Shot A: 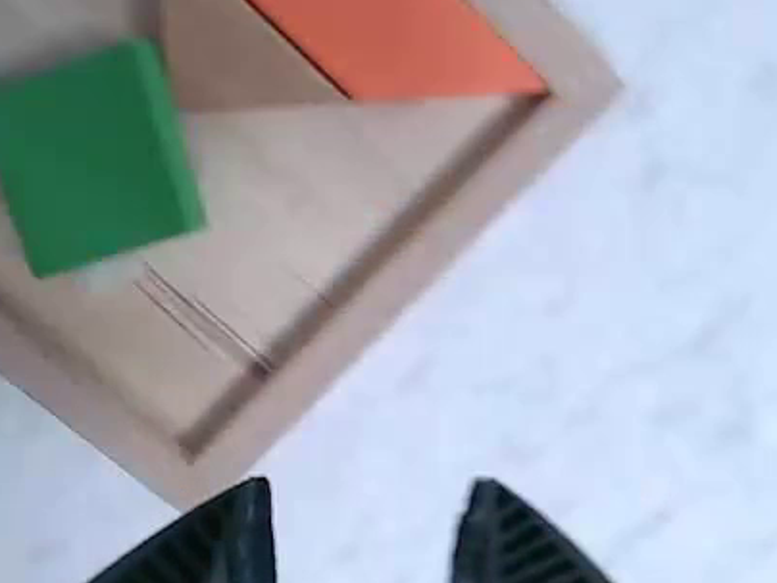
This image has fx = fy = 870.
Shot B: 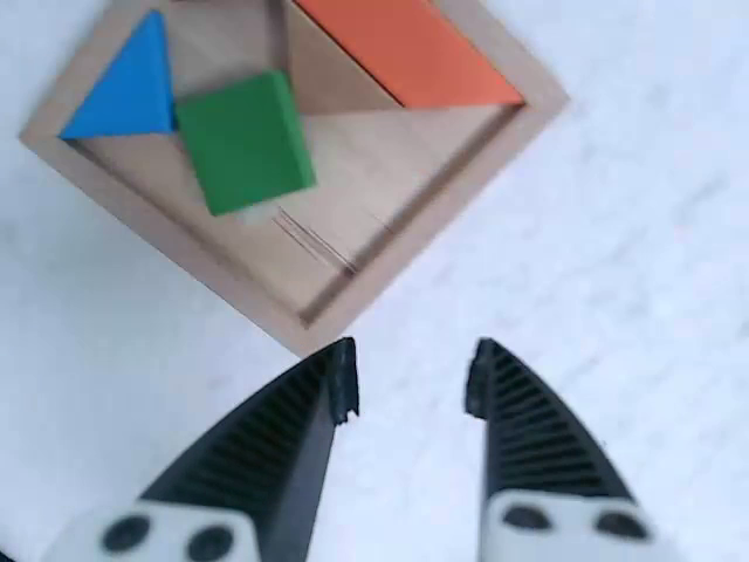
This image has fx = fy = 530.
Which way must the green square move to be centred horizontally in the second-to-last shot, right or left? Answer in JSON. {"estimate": "right"}
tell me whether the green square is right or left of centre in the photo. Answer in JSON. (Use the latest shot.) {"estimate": "left"}
